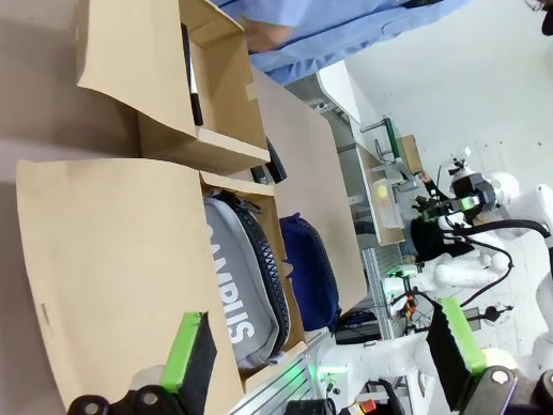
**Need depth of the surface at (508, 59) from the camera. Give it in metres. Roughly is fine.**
2.74

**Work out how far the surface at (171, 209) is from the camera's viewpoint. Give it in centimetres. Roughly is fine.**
35

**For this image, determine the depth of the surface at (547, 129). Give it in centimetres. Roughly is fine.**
273

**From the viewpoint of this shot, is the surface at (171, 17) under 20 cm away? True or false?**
False.

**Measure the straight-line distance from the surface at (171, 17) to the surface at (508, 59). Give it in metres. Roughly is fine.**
3.30

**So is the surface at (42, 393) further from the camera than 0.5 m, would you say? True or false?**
False.

